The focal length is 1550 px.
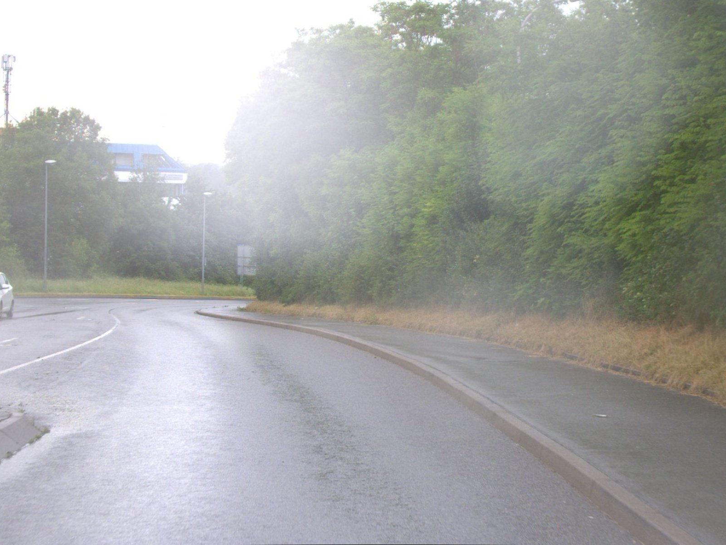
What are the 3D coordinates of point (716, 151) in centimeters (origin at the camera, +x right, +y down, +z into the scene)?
(459, -157, 2016)

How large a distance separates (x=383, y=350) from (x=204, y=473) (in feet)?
51.9

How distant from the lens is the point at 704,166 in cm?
2012

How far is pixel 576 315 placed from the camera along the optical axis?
26.6 metres

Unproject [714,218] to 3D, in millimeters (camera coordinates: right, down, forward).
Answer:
(4151, -631, 18313)

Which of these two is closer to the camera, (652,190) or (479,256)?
(652,190)

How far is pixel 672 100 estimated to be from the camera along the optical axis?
70.0 ft

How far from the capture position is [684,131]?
68.3 feet

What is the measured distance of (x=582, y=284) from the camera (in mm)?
26040

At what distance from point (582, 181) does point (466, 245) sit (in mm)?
9722

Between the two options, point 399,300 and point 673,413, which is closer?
point 673,413

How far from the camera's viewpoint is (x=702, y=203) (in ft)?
62.2

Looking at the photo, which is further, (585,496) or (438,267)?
(438,267)

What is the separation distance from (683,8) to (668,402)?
9.53 m

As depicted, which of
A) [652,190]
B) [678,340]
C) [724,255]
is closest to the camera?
[724,255]

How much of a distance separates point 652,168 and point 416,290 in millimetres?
20366

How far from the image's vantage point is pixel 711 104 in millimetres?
20086

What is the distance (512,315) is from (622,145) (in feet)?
15.5

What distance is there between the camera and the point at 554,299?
27.1 m

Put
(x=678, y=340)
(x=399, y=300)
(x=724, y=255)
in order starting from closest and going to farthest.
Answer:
1. (x=724, y=255)
2. (x=678, y=340)
3. (x=399, y=300)

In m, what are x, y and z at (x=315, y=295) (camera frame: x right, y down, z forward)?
(-1.78, 0.86, 57.98)

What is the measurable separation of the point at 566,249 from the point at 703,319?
7.45 metres

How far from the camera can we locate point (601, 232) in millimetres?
25348
